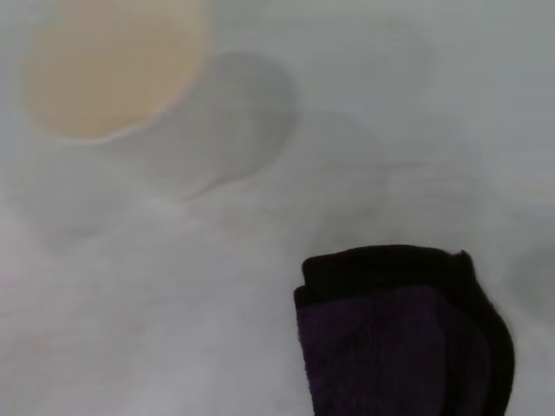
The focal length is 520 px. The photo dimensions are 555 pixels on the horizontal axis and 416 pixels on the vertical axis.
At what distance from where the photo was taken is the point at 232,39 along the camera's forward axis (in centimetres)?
31.5

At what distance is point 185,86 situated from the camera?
31.1 cm

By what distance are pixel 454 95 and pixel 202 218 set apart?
150 millimetres

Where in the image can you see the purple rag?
[401,333]

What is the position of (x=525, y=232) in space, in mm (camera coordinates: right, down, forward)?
(115, 11, 250)

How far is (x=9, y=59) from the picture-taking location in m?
0.343

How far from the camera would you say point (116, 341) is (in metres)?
0.281

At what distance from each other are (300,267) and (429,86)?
0.389 ft

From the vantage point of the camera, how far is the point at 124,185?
306 millimetres

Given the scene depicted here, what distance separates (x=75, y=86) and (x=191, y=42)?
7.7 centimetres

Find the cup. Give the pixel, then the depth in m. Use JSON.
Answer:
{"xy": [113, 66], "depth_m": 0.325}

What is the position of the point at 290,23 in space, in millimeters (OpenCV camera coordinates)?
(4, -109, 311)

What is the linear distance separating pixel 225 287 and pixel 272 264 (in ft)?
0.092

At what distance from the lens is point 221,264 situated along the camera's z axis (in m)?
0.281

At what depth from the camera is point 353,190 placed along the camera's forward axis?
0.899 feet

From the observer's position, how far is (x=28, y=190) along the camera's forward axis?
1.042ft
